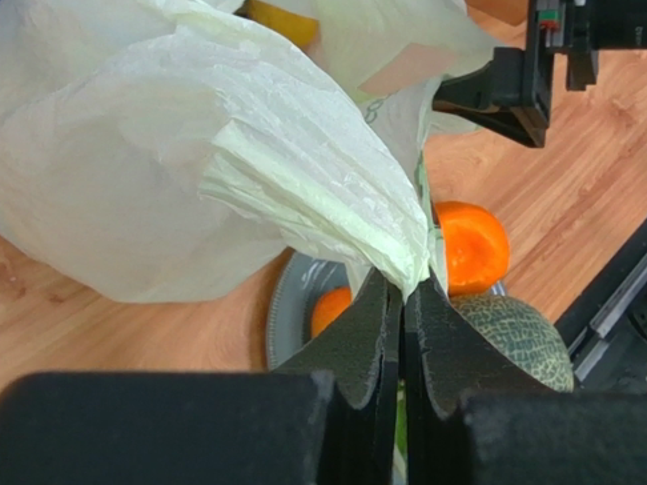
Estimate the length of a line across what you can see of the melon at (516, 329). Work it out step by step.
Physical size ≈ 8.6 cm
Edge pixels: (474, 294), (573, 377)
Size in the image = √((573 − 474)² + (377 − 294)²) = 129 px
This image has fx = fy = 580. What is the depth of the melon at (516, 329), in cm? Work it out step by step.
Distance from the camera = focal length × physical size / size in the image = 580 × 8.6 / 129 = 38.7 cm
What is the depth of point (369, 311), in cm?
10.4
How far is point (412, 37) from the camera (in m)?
0.340
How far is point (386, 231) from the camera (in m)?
0.127
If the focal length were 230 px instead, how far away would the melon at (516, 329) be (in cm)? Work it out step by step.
Distance from the camera = focal length × physical size / size in the image = 230 × 8.6 / 129 = 15.3 cm
